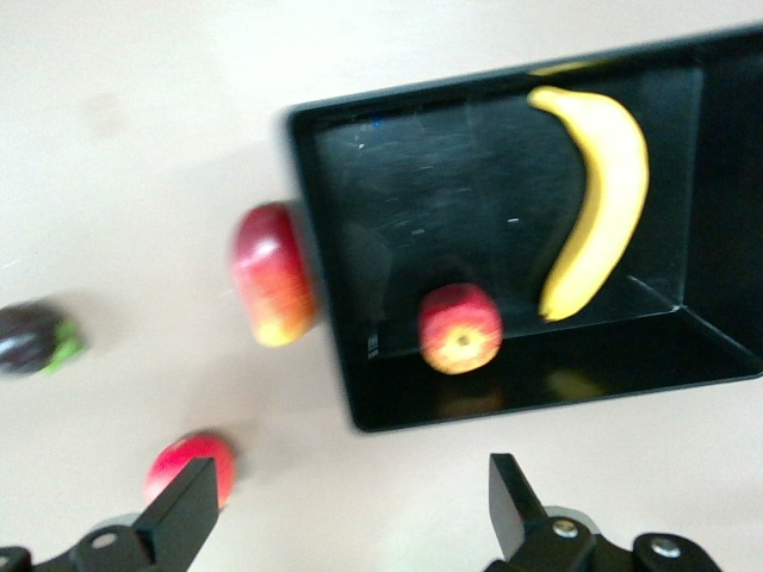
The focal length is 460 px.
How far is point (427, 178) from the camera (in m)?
0.383
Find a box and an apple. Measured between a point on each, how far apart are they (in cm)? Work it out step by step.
Box: at (438, 184), depth ≈ 38.4 cm
Apple: at (459, 318), depth ≈ 37.1 cm
Gap across the image ≈ 11.2 cm
Depth gap = 38.4 - 37.1 = 1.3 cm
Total distance = √(gap across the image² + depth gap²) = √(11.2² + 1.3²) = 11.3 cm
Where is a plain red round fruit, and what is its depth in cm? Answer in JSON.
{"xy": [197, 446], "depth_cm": 44.5}
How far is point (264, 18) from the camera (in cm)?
33.8
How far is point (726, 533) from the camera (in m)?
0.526
